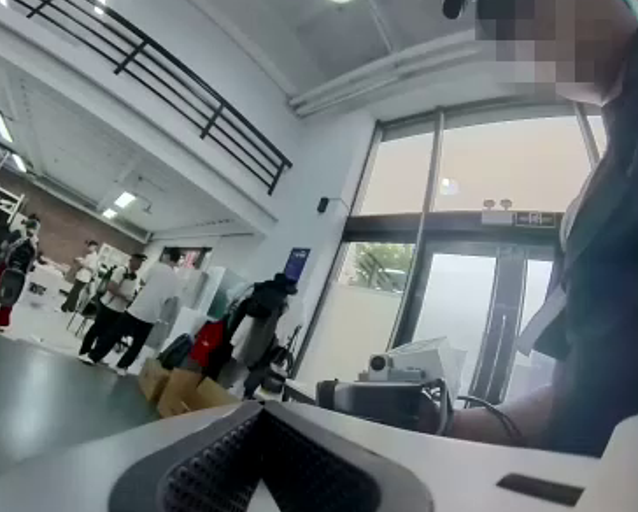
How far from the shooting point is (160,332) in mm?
3176

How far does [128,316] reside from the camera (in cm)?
248.5

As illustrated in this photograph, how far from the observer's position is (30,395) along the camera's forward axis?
1.059 meters

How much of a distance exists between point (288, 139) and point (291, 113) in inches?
20.75

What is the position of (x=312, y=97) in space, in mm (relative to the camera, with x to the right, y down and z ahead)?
(-11, -2558, 3992)

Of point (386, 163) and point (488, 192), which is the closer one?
point (488, 192)

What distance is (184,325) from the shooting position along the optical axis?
2.944m

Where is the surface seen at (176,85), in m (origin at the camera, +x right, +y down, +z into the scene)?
(-1.662, -2.191, 2.673)

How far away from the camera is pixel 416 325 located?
2300 millimetres

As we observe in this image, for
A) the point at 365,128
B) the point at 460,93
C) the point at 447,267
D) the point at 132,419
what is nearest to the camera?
the point at 132,419

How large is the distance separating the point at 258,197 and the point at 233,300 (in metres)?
1.418

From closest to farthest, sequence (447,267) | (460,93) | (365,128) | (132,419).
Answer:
(132,419), (447,267), (460,93), (365,128)

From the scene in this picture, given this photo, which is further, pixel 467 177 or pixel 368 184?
pixel 368 184

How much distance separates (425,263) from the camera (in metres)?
2.520

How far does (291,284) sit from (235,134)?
2.282 meters

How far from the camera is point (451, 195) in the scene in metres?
2.746

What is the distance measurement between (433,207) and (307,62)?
121.50 inches

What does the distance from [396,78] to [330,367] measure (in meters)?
3.649

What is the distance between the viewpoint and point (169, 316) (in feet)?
10.663

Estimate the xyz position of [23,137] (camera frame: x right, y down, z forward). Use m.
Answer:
(-5.232, -2.378, 2.774)

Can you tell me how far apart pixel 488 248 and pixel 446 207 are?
2.123 feet

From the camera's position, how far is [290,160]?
416.2cm

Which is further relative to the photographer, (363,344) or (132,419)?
(363,344)
